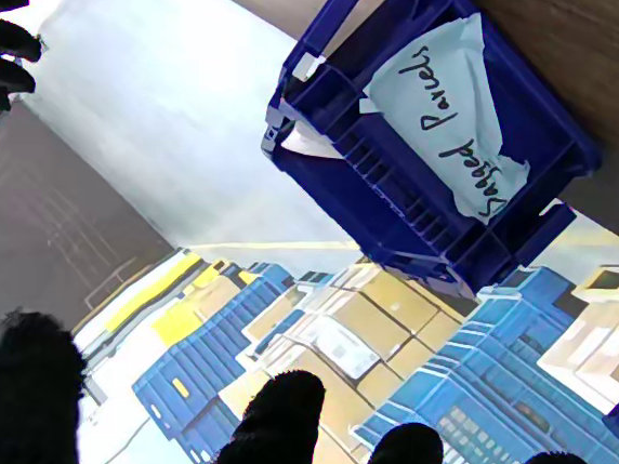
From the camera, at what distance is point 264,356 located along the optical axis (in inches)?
24.94

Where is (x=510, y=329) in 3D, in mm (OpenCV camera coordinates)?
(198, 96, 570)

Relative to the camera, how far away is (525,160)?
1.321ft

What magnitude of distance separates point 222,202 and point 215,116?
0.152 metres

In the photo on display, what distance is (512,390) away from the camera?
534 millimetres

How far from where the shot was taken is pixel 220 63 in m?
0.919

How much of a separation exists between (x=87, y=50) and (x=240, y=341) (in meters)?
0.609

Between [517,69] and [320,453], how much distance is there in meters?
0.375

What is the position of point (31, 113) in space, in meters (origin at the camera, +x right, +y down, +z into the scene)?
(-0.442, -0.187, 0.983)

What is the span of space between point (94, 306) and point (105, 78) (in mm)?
397

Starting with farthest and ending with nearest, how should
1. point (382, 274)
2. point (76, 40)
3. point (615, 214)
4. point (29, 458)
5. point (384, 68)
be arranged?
point (76, 40) > point (382, 274) > point (615, 214) > point (384, 68) > point (29, 458)

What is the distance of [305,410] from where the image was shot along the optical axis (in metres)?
0.123

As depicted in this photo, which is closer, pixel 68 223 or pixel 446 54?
pixel 446 54

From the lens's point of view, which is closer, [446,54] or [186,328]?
[446,54]

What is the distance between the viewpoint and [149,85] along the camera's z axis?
3.083 feet

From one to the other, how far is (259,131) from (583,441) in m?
0.558

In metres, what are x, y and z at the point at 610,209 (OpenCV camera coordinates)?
(0.247, -0.018, 0.477)

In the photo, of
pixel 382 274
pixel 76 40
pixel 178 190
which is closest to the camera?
pixel 382 274

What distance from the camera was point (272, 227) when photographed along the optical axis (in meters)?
0.743

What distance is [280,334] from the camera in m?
0.645

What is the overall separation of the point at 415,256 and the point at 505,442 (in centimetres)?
18.6

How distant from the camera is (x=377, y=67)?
395 millimetres

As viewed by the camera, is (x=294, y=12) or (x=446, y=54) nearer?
(x=446, y=54)
